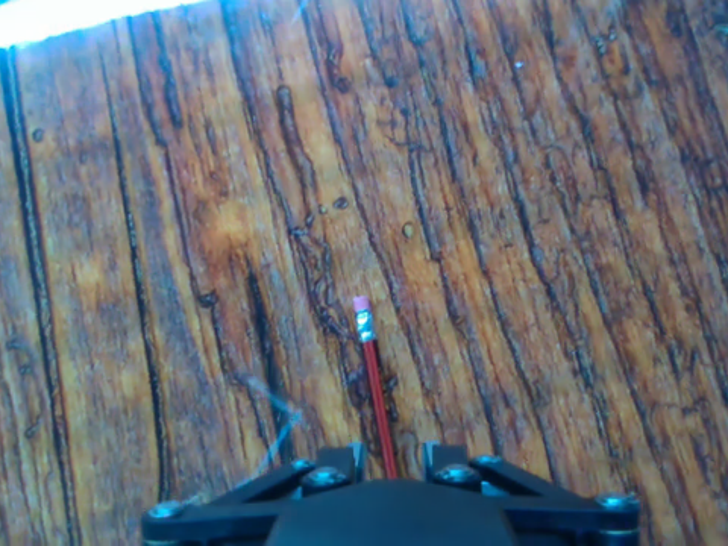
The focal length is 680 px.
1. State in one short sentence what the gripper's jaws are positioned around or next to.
The gripper's jaws are on either side of the pencil.
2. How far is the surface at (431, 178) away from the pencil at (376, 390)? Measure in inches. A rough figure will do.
4 inches.
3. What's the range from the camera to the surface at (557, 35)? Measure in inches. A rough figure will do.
12 inches.
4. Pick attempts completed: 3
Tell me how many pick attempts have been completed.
3 pick attempts
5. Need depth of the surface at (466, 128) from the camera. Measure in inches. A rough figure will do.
12 inches.
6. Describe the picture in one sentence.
A red pencil with a pink eraser lies on a worn, dark-grained wooden surface, with a black gripper at the bottom edge of the view.
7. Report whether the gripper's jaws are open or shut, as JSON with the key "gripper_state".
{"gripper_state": "open"}
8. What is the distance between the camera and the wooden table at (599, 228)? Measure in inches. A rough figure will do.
12 inches.
